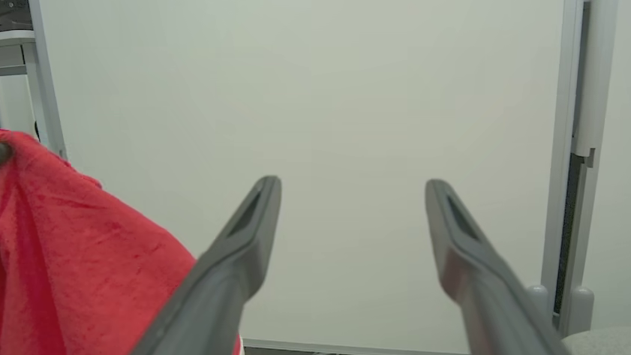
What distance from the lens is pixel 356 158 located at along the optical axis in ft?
2.206

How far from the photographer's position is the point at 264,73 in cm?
67.2

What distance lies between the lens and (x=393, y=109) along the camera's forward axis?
63.2 centimetres

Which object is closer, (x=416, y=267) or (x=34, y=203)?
(x=34, y=203)

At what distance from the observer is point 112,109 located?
77.0 centimetres

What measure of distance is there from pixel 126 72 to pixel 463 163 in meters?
0.658

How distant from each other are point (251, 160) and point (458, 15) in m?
0.449

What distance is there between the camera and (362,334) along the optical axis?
770 mm

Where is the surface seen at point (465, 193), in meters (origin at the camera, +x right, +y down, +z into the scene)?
(0.268, 0.029, 0.638)

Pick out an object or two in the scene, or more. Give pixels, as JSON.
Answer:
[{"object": "hanging garment", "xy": [29, 278]}]

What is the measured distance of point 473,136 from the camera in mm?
610

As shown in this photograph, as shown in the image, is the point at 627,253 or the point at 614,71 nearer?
the point at 614,71

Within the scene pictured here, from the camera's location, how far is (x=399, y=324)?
2.438ft

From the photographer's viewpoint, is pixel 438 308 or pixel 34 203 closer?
pixel 34 203

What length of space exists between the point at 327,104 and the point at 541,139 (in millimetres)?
374

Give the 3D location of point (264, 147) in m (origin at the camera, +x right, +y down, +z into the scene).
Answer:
(-0.097, -0.057, 0.711)

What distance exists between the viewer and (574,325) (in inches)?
25.39
